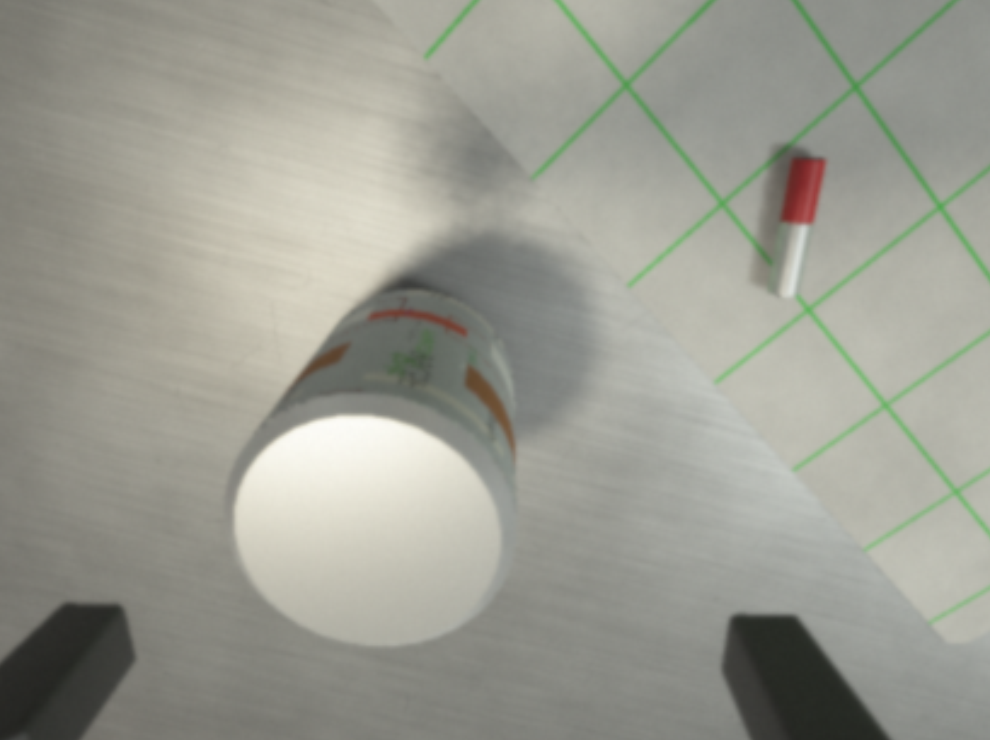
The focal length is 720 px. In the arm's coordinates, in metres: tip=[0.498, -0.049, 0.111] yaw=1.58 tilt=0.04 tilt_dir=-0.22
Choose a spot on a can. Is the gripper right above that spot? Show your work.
Can: at (383, 477)
Where the gripper would land: (474, 303)
Error right in the picture ≈ -0.017 m
Error up in the picture ≈ -0.013 m
Picture right, in the arm's axes = (cos(yaw), sin(yaw)) = (cos(1.58), sin(1.58)) = (-0.009, 1.000)
Picture up, in the arm's axes = (-sin(yaw), cos(yaw)) = (-1.000, -0.009)
Move = error right * picture right + error up * picture up = -0.017 * (-0.009, 1.000) + (-0.013) * (-1.000, -0.009) = (0.013, -0.017) m
Goal = tip + move = (0.498, -0.049) + (0.013, -0.017) = (0.511, -0.066) m
Distance to move = sqrt(0.013^2 + (-0.017)^2) = 0.021 m
Lined up (within 0.02 m)? 0.021 >= 0.02, so no
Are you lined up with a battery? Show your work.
Battery: at (795, 226)
Where the gripper would land: (474, 303)
Error right in the picture ≈ 0.105 m
Error up in the picture ≈ 0.028 m
Picture right, in the arm's axes = (cos(yaw), sin(yaw)) = (cos(1.58), sin(1.58)) = (-0.009, 1.000)
Picture up, in the arm's axes = (-sin(yaw), cos(yaw)) = (-1.000, -0.009)
Move = error right * picture right + error up * picture up = 0.105 * (-0.009, 1.000) + 0.028 * (-1.000, -0.009) = (-0.029, 0.105) m
Goal = tip + move = (0.498, -0.049) + (-0.029, 0.105) = (0.469, 0.056) m
Distance to move = sqrt((-0.029)^2 + 0.105^2) = 0.109 m
Lined up (within 0.02 m)? 0.109 >= 0.02, so no
